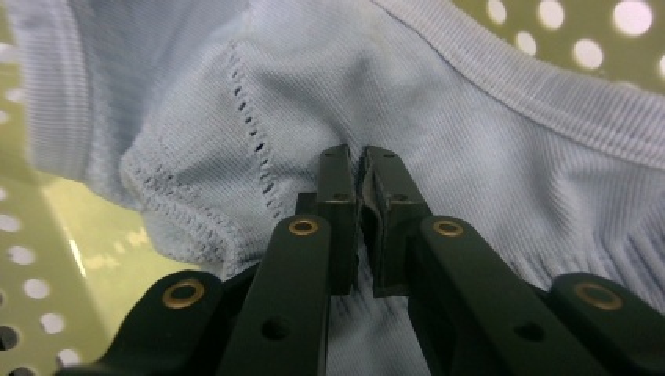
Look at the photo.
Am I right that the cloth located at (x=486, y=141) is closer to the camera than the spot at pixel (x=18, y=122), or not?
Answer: Yes
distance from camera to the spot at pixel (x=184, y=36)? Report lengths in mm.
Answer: 127 millimetres
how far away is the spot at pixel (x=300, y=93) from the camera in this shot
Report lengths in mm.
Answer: 106 millimetres
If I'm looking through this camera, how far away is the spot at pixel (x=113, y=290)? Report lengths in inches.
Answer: 6.0 inches
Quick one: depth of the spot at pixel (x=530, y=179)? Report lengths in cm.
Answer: 11.8 centimetres
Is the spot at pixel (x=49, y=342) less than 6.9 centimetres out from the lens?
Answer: No
